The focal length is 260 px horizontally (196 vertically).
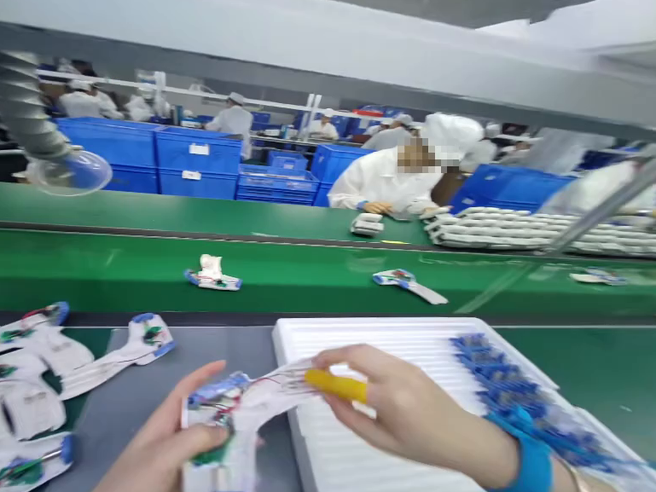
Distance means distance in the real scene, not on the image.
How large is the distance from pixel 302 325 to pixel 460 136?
0.999 m

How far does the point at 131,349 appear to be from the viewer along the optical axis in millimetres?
316

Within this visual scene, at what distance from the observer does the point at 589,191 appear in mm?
1788

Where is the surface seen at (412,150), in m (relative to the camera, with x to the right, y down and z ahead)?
(0.322, -0.526, 1.238)

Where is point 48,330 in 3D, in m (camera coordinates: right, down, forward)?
(-0.402, 0.165, 0.290)

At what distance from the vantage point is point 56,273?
711 millimetres

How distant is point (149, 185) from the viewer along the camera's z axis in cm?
177.7

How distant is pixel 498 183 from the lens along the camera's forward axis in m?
2.889

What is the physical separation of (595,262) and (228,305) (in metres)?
1.341

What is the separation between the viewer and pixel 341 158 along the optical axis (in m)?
2.079

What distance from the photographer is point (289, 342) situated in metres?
0.394

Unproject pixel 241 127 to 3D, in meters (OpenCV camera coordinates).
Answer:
(-1.095, -1.964, 3.164)

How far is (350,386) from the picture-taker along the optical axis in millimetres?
204

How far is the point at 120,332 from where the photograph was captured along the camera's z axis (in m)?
0.332
